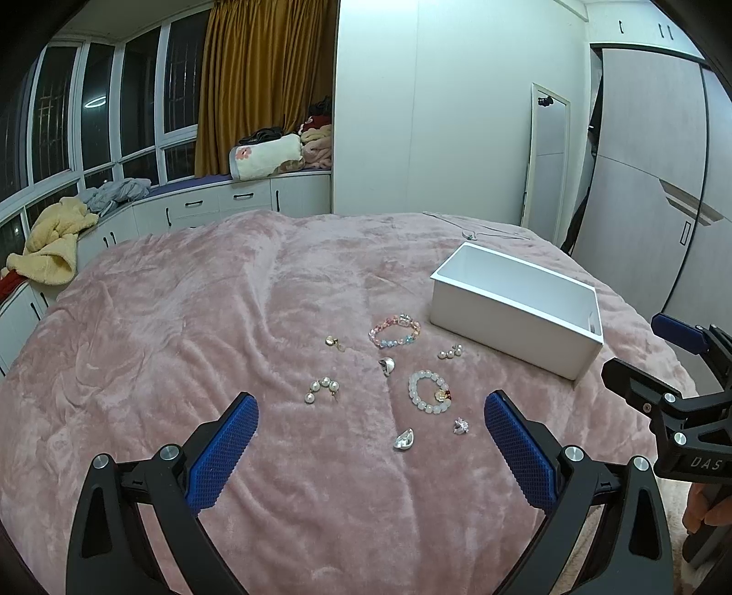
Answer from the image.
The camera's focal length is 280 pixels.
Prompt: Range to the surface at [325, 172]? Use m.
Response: 1.499

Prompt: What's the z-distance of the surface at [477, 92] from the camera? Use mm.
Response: 1093

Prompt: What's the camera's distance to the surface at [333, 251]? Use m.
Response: 0.639

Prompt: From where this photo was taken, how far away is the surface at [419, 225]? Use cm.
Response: 82.9

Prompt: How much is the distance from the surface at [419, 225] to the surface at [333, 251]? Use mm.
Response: 332

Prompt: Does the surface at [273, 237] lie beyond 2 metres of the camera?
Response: No

